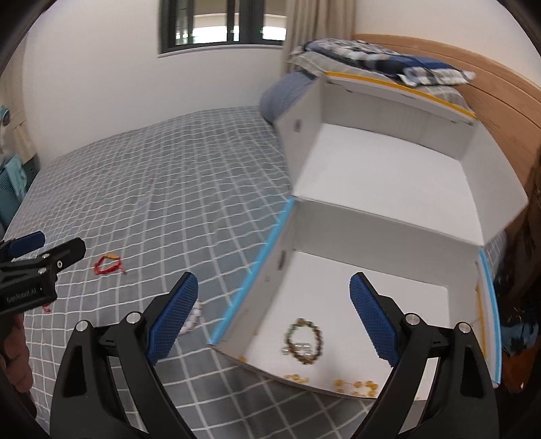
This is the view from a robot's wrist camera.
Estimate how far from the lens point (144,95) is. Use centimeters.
It's about 78.1cm away.

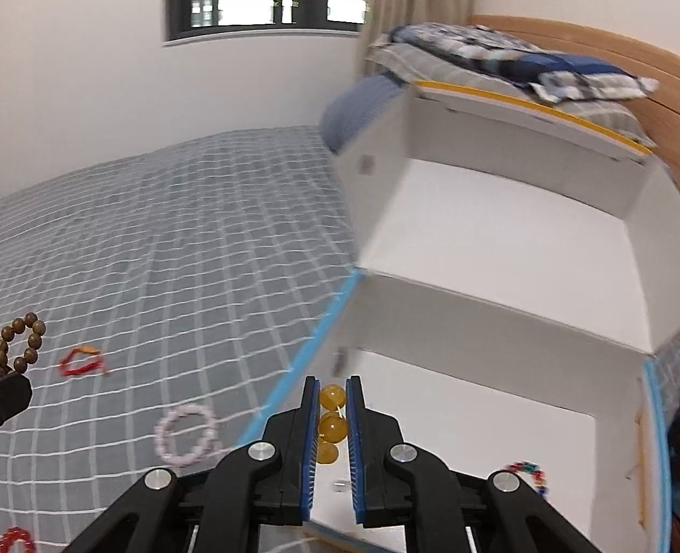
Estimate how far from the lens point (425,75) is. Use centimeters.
It's about 64.3cm away.

